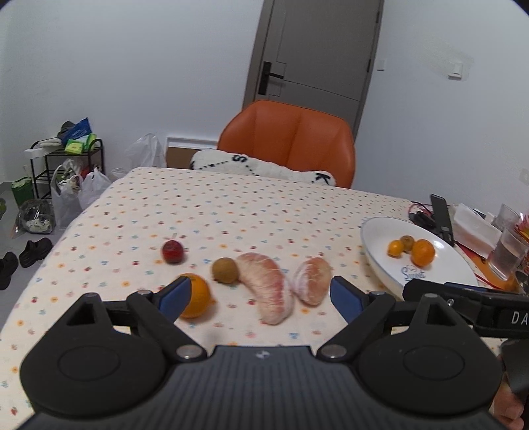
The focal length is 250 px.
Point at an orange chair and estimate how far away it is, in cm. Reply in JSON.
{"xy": [287, 138], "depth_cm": 84.4}
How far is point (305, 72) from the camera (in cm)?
145.6
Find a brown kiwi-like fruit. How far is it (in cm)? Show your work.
Location: (225, 270)
Endpoints: (211, 271), (238, 271)
Apparent size = 238 - 211 = 27 px
Real size: about 2.7 cm
Depth = focal length * real size / apparent size = 250 * 2.7 / 27 = 25.0 cm
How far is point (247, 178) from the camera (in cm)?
51.5
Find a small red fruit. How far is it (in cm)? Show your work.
Location: (173, 251)
Endpoints: (173, 239), (173, 264)
Apparent size = 264 - 239 = 25 px
Real size: about 2.7 cm
Depth = focal length * real size / apparent size = 250 * 2.7 / 25 = 27.0 cm
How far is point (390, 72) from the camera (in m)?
1.267
